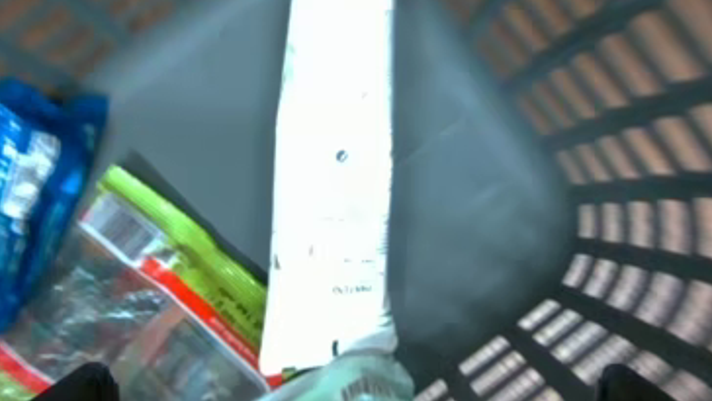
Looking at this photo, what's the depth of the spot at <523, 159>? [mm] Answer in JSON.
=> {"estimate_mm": 335}
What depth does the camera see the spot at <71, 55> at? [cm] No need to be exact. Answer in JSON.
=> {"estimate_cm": 30}
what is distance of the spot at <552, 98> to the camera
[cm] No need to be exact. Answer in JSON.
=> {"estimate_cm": 28}
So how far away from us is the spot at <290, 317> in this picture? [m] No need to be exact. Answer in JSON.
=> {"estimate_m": 0.29}
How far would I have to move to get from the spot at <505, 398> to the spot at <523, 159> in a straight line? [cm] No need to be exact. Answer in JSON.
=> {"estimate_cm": 13}
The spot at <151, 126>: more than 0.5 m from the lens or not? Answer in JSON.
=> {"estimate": false}
